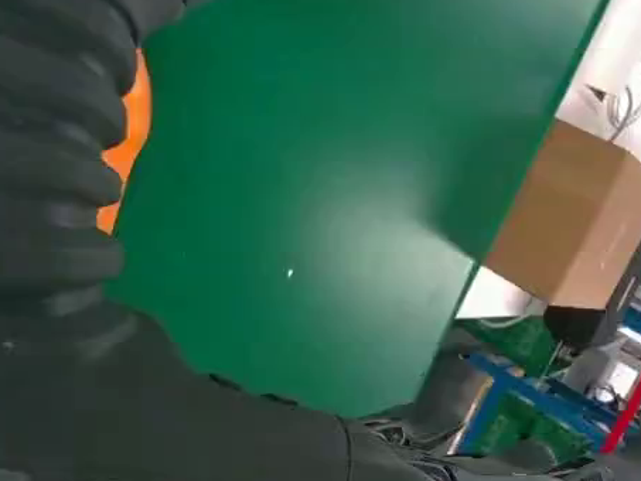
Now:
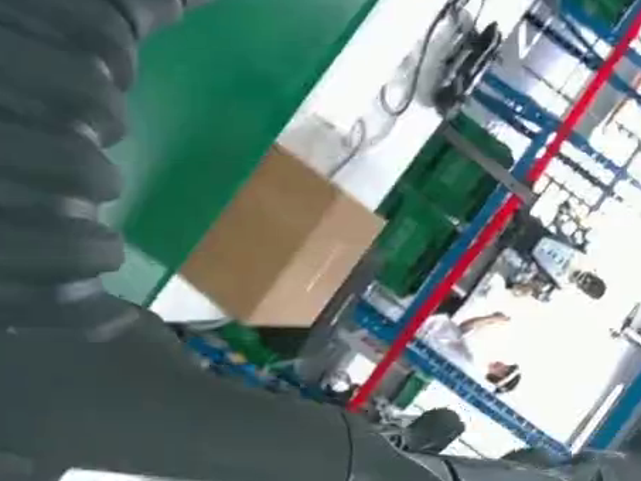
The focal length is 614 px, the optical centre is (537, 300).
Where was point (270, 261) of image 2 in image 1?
[567, 237]
